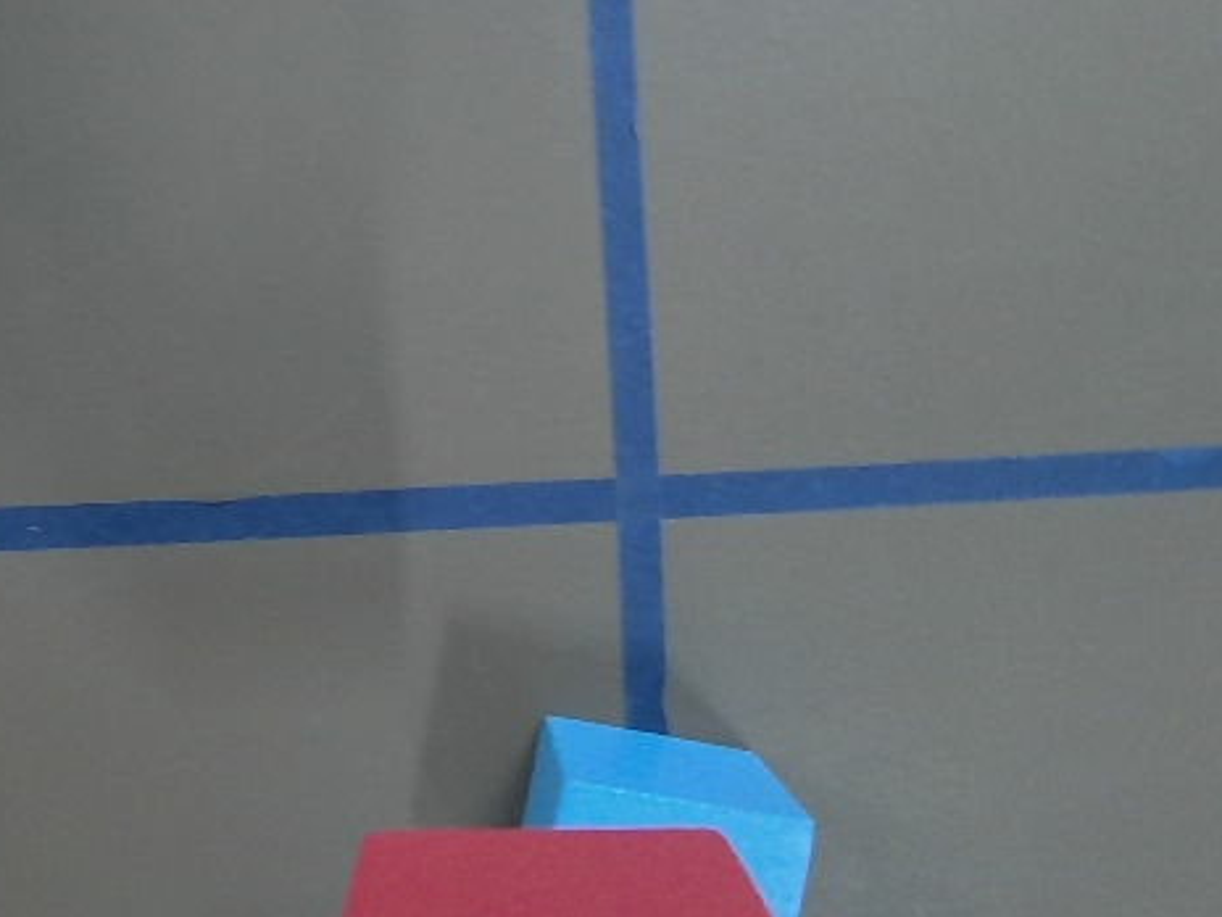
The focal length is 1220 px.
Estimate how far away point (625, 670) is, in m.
0.28
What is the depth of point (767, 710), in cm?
28.0
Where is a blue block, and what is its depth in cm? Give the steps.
Position in the image: (601, 776)
Edge pixels: (540, 746), (809, 861)
Size in pixels = √((809 − 540)² + (861 − 746)²) = 293 px
True size ≈ 5.8 cm
Depth = focal length × true size ÷ size in pixels = 1220 × 5.8 ÷ 293 = 24.2 cm
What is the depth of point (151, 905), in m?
0.28
